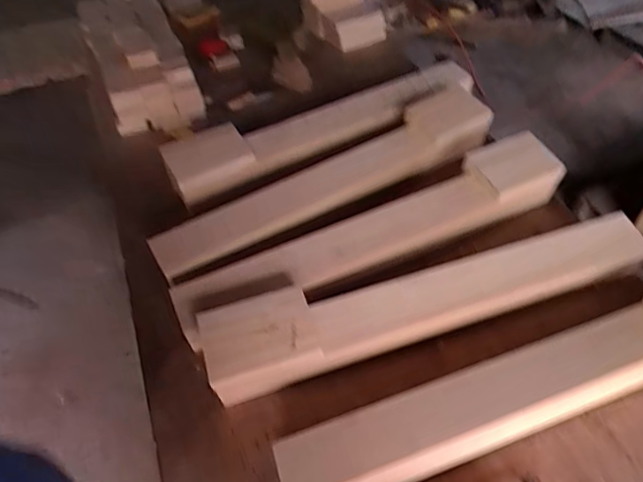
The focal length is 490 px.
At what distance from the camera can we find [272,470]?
0.68 m

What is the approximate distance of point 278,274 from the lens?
2.656 feet

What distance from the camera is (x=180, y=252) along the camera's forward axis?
880mm

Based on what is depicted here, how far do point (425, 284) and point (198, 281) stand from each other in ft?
1.19

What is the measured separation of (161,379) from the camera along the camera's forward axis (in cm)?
83.7

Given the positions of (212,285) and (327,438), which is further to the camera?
(212,285)

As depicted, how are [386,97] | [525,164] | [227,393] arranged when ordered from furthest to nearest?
[386,97] → [525,164] → [227,393]

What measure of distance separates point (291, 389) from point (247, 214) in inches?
12.60

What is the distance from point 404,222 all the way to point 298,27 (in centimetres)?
75.5

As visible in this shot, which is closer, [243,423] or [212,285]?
[243,423]

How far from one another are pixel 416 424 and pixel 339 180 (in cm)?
50.7

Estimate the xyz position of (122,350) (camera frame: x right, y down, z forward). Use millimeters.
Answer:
(-690, 382, 1770)

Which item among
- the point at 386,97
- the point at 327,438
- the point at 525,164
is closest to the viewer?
the point at 327,438

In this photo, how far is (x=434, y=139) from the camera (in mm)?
1012

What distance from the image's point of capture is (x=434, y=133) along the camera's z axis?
3.332ft

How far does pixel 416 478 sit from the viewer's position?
25.00 inches

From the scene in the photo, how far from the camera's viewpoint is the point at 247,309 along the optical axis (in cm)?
72.2

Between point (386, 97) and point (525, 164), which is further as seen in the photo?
point (386, 97)

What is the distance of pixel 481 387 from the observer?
2.111ft

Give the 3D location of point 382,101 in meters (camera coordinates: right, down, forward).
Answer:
(0.139, -0.319, 1.120)

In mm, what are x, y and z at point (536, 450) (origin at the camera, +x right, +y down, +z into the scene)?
(297, 290, 660)

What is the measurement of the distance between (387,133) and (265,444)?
0.65 meters

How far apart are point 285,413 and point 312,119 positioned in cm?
62.1
